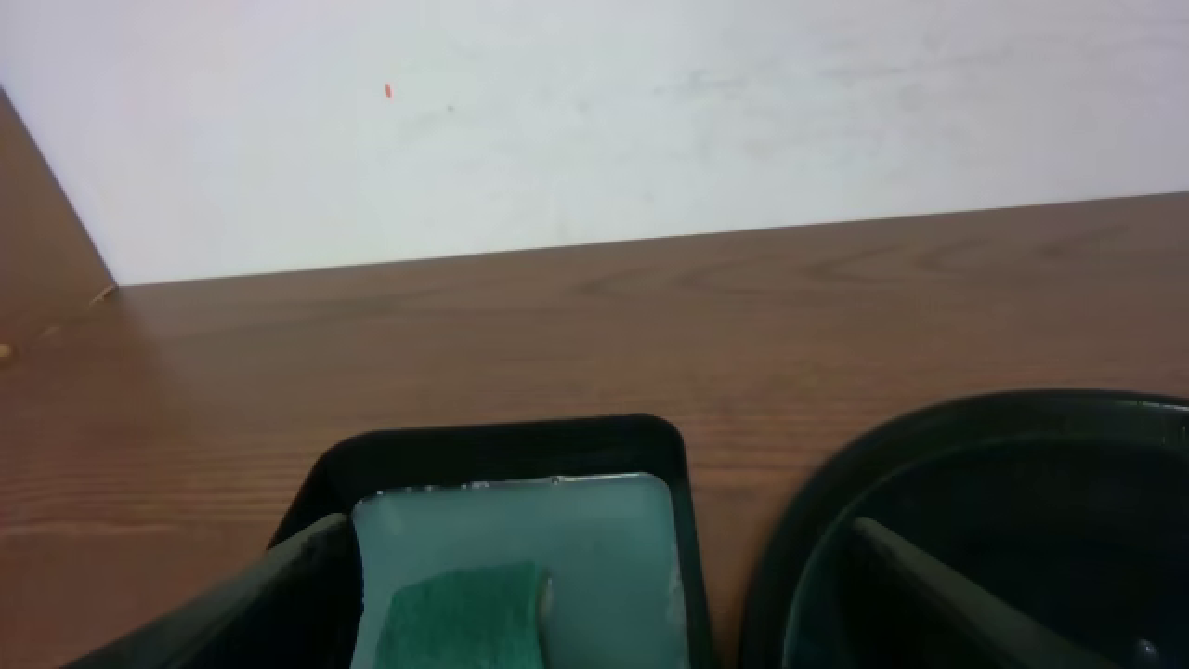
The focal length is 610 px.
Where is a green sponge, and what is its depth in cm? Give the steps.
Location: (465, 616)
Edges: (387, 616), (539, 616)
Apparent size = 539 - 387 = 152 px
Real size: about 6.1 cm
Distance = focal length * real size / apparent size = 610 * 6.1 / 152 = 24.5 cm
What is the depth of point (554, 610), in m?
0.263
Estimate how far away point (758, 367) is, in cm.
41.0
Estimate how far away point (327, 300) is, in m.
0.571
